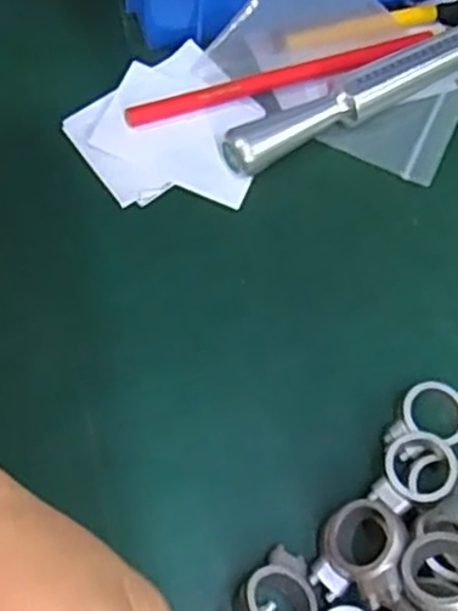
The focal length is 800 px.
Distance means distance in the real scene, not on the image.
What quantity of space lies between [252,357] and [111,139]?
11.8 cm

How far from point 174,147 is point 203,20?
0.202ft

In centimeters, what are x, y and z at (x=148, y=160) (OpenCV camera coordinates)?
(-3.6, -6.5, 35.3)

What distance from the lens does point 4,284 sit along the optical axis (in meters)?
0.335

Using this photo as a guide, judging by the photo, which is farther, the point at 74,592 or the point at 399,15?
the point at 399,15

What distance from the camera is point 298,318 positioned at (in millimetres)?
333

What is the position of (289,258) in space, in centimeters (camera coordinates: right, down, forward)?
(2.6, -2.1, 34.3)

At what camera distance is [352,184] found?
0.360 m

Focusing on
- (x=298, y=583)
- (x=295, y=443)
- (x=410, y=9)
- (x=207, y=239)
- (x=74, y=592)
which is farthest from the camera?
(x=410, y=9)

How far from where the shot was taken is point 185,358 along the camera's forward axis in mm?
322

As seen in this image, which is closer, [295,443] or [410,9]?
[295,443]

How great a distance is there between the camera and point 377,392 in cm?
32.0

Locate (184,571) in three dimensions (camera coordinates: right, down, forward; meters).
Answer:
(-0.016, 0.093, 0.287)

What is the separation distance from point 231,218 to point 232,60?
7.7 centimetres

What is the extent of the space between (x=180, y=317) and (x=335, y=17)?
0.549ft

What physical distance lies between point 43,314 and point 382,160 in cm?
16.7

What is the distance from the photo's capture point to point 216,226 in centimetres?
34.7

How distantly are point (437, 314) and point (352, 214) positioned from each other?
0.057m

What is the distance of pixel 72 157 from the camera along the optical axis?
0.353 m

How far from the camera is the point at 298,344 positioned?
1.079ft

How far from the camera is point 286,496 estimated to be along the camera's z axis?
0.988 feet

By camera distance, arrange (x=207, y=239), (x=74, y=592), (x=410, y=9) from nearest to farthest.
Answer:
(x=74, y=592) < (x=207, y=239) < (x=410, y=9)

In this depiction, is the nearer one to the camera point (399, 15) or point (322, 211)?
point (322, 211)
